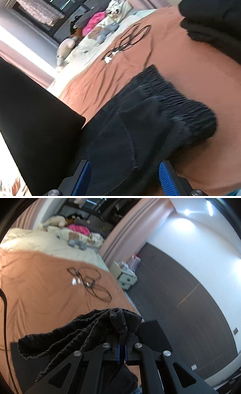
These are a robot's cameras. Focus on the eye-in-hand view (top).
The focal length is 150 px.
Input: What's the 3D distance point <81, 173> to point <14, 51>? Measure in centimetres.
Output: Around 188.3 centimetres.
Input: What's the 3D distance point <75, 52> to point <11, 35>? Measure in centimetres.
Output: Around 82.4 centimetres.
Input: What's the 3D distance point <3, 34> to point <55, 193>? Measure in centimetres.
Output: Around 201.1 centimetres.
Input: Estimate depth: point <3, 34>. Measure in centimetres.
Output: I'd say 135.0 centimetres.
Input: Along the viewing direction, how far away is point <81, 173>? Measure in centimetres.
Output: 9.3 centimetres, roughly.
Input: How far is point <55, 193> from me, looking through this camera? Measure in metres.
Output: Point <55, 193> sits about 0.069 metres away.
